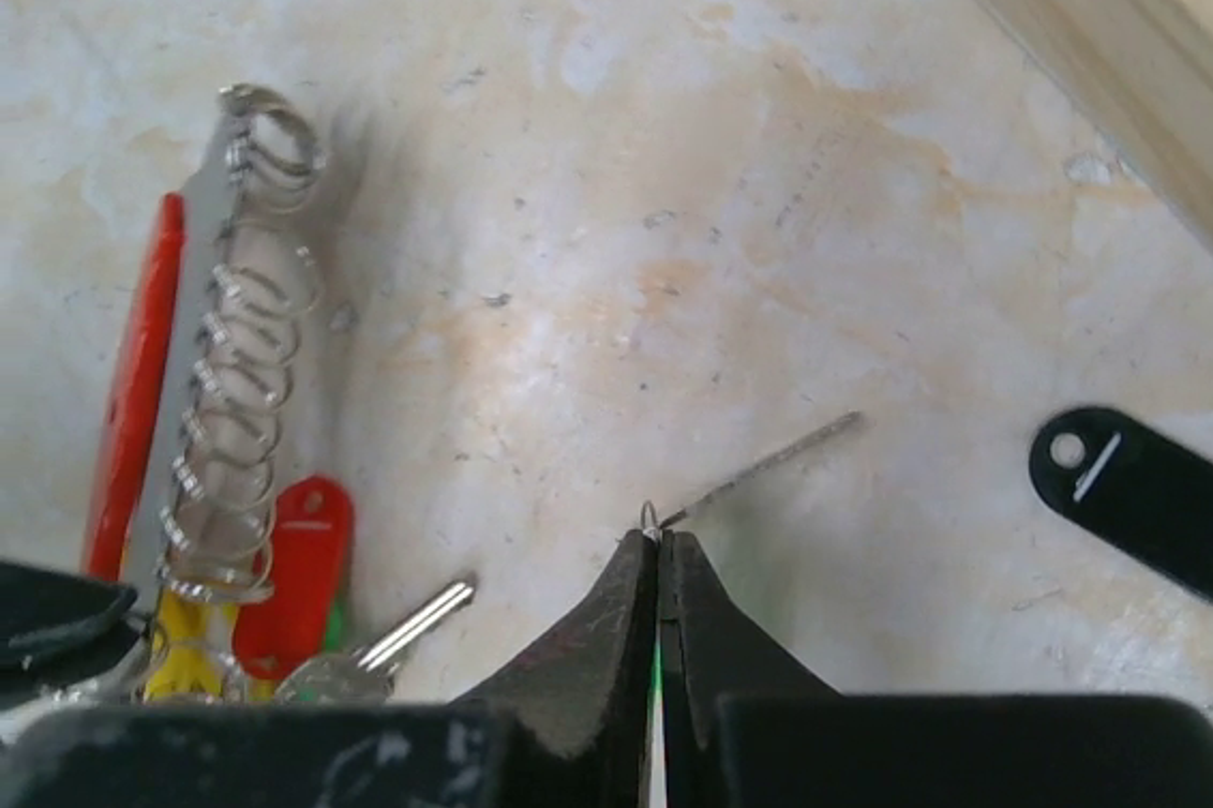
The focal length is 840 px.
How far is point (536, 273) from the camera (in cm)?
19.2
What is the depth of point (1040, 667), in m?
0.16
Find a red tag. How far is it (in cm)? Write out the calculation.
Location: (279, 631)
Endpoints: (264, 678), (329, 480)
Size in pixels = sqrt((329 - 264)^2 + (678 - 480)^2) = 208 px
True size: about 4.8 cm
Depth = focal length * true size / size in pixels = 840 * 4.8 / 208 = 19.4 cm
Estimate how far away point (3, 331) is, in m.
0.25
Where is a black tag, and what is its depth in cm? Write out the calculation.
Location: (1196, 524)
Endpoints: (1138, 559), (1197, 455)
Size in pixels = sqrt((1197 - 1138)^2 + (559 - 455)^2) = 120 px
True size: about 2.1 cm
Depth = focal length * true size / size in pixels = 840 * 2.1 / 120 = 14.7 cm
